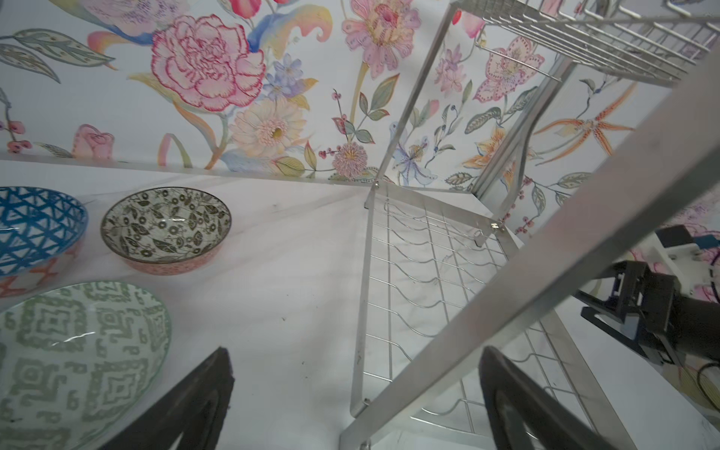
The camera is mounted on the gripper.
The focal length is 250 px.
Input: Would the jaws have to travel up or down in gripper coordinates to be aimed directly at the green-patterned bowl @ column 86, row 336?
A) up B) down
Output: B
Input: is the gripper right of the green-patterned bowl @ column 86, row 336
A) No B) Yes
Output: B
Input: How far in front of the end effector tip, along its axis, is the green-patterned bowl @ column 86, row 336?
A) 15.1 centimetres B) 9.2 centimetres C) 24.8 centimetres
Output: B
